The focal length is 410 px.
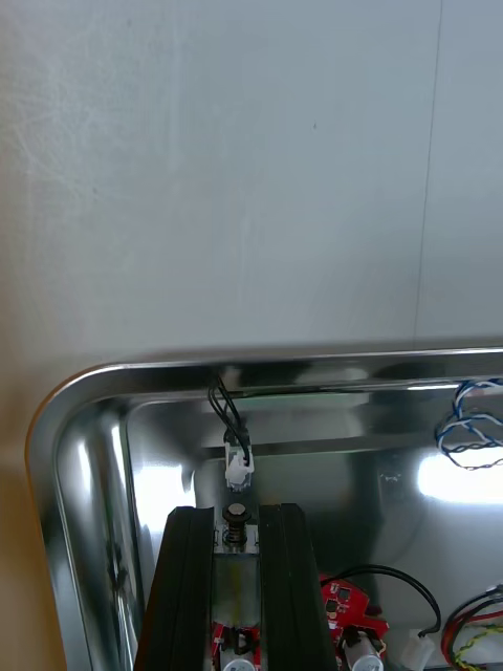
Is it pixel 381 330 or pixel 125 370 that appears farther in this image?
pixel 381 330

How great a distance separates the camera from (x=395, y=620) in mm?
220

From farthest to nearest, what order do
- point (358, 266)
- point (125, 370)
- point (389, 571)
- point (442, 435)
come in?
1. point (389, 571)
2. point (442, 435)
3. point (358, 266)
4. point (125, 370)

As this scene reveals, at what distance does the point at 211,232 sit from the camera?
0.161 metres

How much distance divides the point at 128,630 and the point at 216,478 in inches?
3.67

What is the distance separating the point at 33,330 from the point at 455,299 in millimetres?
177

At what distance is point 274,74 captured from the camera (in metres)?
0.147

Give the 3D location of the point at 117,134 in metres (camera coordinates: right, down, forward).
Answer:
(-0.045, -0.070, 0.150)

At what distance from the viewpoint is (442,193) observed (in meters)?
0.162

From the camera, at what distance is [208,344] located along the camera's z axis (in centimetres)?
17.3

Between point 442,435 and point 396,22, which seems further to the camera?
point 442,435

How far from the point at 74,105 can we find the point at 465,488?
0.238m

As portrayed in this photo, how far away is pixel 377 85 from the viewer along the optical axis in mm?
150

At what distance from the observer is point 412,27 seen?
146 millimetres

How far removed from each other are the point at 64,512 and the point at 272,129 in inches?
6.47

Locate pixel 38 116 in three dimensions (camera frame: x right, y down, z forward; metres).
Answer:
(-0.073, -0.075, 0.147)

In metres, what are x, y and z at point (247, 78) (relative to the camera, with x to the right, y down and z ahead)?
(0.002, -0.089, 0.147)

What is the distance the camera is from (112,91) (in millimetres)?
146

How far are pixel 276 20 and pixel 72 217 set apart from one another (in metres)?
0.102

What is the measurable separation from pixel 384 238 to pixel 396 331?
0.040 meters

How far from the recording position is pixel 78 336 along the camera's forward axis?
0.169 m

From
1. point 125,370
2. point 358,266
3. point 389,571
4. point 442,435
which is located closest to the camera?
point 125,370

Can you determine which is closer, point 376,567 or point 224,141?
point 224,141
